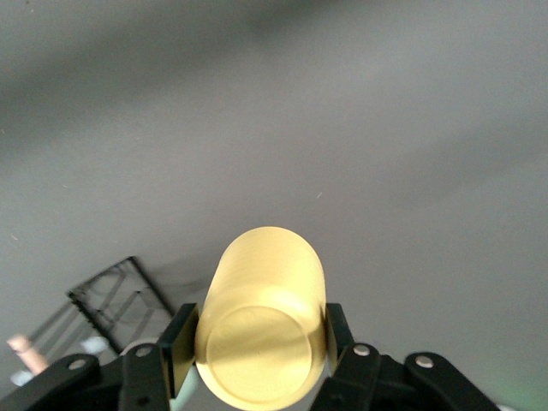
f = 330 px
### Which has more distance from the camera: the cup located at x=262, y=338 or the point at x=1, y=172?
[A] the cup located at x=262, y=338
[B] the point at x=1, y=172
B

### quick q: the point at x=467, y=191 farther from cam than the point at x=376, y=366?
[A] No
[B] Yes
B

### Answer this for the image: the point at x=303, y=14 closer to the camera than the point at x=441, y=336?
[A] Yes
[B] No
A

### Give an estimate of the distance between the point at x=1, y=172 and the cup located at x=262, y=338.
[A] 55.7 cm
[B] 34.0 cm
A

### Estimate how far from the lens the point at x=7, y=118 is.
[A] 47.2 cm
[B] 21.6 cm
A

